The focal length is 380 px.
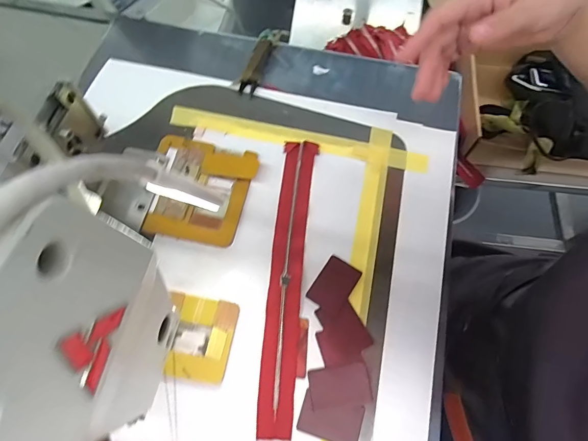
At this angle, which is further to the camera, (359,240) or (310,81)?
(310,81)

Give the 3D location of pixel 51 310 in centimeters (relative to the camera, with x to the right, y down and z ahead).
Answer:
(-8.1, 3.0, 12.7)

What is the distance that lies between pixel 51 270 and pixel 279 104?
0.373 m

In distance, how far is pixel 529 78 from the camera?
73.5 centimetres

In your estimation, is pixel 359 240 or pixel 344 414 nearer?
pixel 344 414

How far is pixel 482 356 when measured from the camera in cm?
40.4

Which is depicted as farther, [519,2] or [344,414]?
[344,414]

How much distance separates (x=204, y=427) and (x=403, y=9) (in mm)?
1014

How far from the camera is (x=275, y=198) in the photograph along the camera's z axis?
407 mm

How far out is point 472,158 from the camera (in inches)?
28.14

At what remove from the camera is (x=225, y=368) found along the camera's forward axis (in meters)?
0.336

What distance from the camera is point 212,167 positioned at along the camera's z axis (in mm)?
415

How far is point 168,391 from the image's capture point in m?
0.325

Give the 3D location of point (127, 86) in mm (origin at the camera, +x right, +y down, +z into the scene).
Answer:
(-212, -171, 487)

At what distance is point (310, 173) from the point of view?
16.39 inches

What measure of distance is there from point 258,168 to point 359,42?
20.20 inches

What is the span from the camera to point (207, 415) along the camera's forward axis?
322mm

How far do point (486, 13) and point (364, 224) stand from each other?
0.205 meters

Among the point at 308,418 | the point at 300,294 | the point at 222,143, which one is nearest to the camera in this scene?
the point at 308,418

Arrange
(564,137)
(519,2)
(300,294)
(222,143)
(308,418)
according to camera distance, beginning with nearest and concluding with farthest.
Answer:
(519,2) → (308,418) → (300,294) → (222,143) → (564,137)

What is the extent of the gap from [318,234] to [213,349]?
0.148 metres

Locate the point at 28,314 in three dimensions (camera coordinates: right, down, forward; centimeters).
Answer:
(-8.2, 2.9, 11.8)

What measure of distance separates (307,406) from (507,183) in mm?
610
